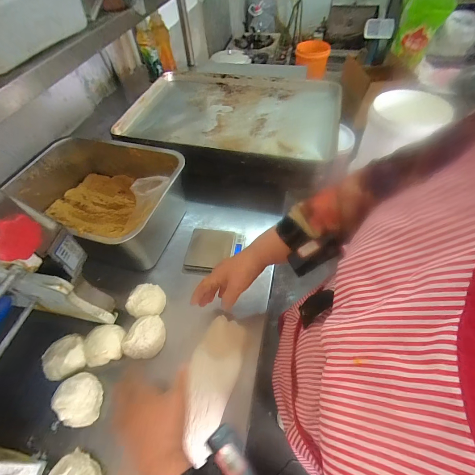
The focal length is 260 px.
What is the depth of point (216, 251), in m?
0.575
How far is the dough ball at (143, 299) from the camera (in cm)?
51.5
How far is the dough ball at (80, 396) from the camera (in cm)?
41.2
